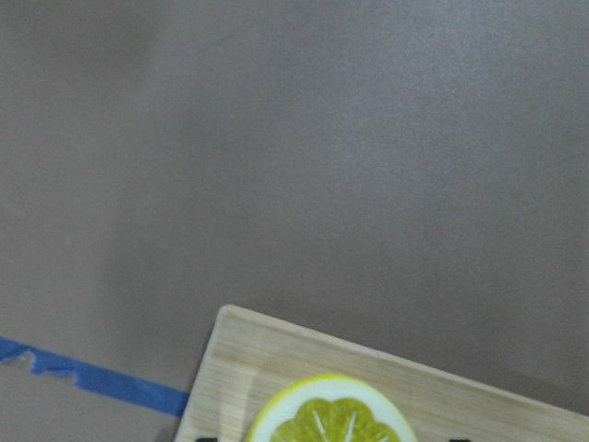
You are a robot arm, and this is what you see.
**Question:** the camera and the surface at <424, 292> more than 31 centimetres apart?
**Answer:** No.

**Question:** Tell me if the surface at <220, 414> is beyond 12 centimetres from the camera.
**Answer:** Yes.

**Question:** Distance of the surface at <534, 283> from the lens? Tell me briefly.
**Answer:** It's 19.2 centimetres away.

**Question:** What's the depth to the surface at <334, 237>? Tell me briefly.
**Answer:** Roughly 19.4 centimetres.

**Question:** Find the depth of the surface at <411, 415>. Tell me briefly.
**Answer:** The camera is 17.7 centimetres from the surface at <411, 415>.

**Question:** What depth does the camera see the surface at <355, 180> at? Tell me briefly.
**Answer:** 19.9 centimetres from the camera.

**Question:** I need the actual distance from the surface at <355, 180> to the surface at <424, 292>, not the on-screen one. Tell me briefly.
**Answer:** It comes to 6.0 centimetres.

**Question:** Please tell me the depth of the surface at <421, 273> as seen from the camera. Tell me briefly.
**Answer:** 19.1 centimetres or so.

